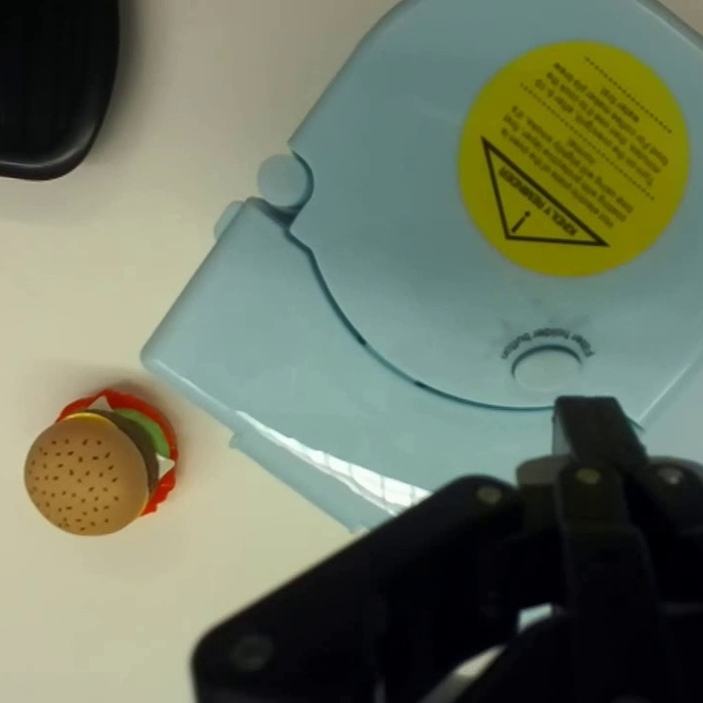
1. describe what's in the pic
A toy-like burger sits on a pale surface next to a light blue plastic appliance with a round yellow sticker, with a black object in the top left corner and a black gripper at the bottom right.
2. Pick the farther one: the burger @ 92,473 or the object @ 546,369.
The burger.
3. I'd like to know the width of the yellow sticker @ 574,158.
Probably around 66 mm.
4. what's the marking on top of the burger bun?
It has small dark brown specks that look like sesame seeds.
